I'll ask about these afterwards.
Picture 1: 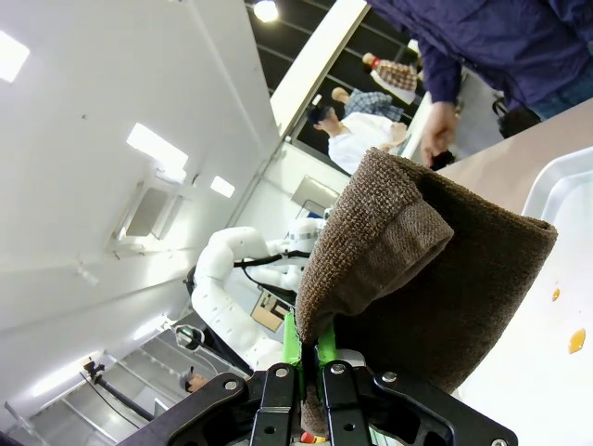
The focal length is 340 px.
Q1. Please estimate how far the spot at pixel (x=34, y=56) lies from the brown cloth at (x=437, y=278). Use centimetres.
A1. 185.7 cm.

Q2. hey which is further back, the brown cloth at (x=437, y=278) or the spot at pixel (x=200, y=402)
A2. The brown cloth at (x=437, y=278).

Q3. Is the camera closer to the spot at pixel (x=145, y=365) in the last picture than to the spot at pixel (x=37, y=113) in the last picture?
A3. No.

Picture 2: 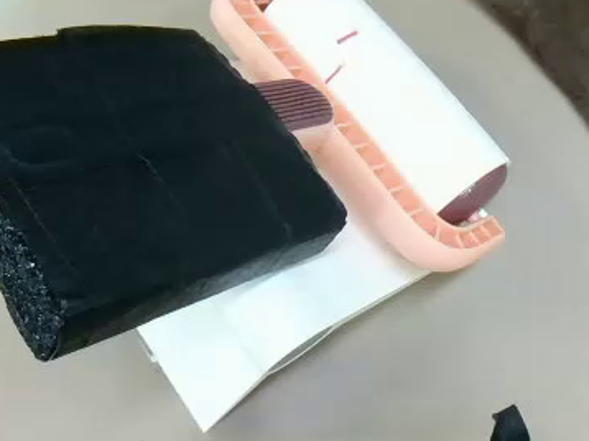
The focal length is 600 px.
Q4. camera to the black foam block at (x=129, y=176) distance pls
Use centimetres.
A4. 12.6 cm.

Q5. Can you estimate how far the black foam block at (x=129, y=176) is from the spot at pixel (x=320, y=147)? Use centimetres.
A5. 8.5 cm.

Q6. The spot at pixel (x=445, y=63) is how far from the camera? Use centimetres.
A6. 25.9 cm.

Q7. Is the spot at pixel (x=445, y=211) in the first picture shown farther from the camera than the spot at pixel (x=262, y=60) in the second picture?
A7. No.

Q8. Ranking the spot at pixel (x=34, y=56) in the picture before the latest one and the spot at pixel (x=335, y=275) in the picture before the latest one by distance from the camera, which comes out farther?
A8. The spot at pixel (x=34, y=56) in the picture before the latest one.

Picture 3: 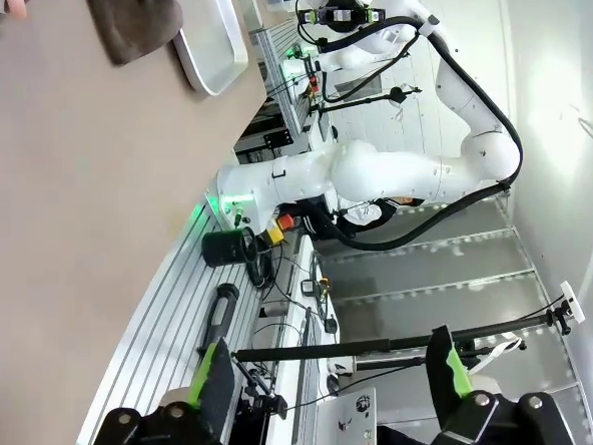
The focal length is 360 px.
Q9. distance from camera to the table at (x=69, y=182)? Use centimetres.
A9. 28.9 cm.

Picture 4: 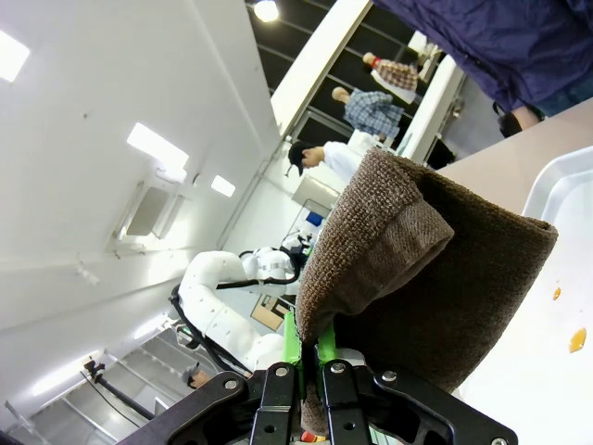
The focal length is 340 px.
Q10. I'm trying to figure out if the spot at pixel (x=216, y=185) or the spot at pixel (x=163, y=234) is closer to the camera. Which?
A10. The spot at pixel (x=163, y=234).

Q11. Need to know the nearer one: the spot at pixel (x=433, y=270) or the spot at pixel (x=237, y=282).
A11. The spot at pixel (x=433, y=270).

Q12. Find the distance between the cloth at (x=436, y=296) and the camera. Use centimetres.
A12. 12.3 cm.

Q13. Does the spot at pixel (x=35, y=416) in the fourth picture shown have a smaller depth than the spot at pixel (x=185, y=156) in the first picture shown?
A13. Yes.

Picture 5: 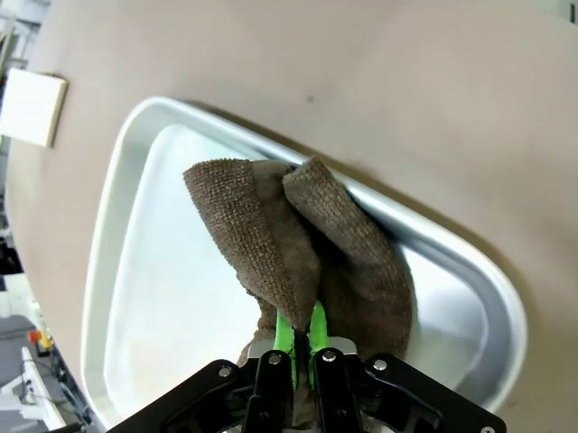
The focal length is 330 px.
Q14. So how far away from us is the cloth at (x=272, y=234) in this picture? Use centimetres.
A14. 12.3 cm.

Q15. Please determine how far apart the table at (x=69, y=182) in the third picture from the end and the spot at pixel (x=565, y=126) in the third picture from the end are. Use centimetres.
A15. 301.9 cm.

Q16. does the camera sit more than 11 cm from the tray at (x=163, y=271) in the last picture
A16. Yes.

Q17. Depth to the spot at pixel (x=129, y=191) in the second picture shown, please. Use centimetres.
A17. 12.4 cm.

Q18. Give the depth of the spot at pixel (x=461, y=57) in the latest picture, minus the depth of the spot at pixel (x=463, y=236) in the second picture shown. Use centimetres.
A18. -6.6 cm.

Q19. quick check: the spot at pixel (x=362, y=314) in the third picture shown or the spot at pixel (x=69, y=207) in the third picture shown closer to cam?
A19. The spot at pixel (x=69, y=207) in the third picture shown.

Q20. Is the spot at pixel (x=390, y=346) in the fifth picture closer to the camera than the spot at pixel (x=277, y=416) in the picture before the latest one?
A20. No.

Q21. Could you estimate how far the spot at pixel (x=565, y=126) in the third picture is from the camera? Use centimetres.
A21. 216.7 cm.

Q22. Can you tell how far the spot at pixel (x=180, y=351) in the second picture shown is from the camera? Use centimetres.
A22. 22.5 cm.

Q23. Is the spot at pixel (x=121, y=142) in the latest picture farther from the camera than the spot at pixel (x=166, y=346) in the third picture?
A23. No.

